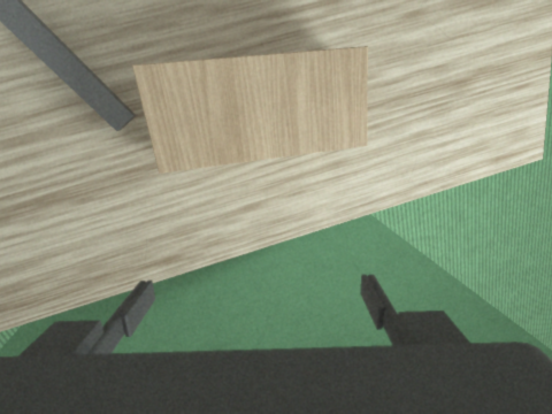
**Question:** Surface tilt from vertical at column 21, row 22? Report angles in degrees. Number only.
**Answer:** 90

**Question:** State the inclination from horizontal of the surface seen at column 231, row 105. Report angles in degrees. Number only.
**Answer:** 0

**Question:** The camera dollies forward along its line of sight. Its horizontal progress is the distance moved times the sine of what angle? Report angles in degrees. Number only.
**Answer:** 22

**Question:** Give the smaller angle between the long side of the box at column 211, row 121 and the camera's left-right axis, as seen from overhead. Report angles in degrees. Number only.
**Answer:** 6

